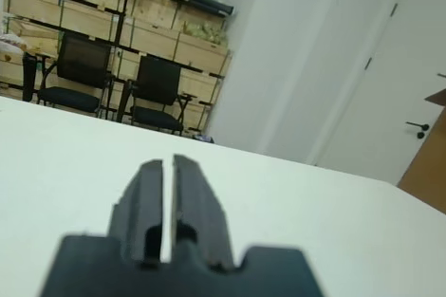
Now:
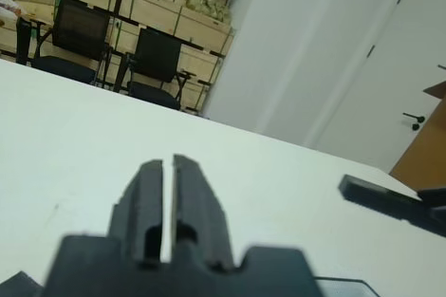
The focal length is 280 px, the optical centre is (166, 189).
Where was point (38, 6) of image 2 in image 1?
[42, 40]
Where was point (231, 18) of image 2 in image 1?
[227, 41]
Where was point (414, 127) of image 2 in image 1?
[419, 136]
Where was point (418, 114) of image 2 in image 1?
[422, 122]
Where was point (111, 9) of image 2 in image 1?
[112, 40]
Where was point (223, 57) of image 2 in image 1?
[222, 78]
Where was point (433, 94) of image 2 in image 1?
[435, 102]
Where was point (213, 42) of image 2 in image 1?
[212, 64]
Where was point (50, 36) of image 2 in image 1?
[55, 68]
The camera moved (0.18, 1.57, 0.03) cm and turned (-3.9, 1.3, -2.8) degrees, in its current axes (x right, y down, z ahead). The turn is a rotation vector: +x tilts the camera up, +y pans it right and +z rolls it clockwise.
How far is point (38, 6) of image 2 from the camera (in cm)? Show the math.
Same point in image 1: (42, 40)
Lens distortion: small
Corrected for the turn = (42, 40) rotated by (3.9, -1.3, 2.8) degrees = (37, 6)
Shift in x = 37 − 38 = -1 px, too small to triangulate
Estimated depth ≈ 319.1 cm
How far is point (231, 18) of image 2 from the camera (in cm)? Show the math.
Same point in image 1: (227, 41)
Lens distortion: small
Corrected for the turn = (227, 41) rotated by (3.9, -1.3, 2.8) degrees = (230, 20)
Shift in y = 20 − 18 = 2 px, too small to triangulate
Estimated depth ≈ 321.3 cm
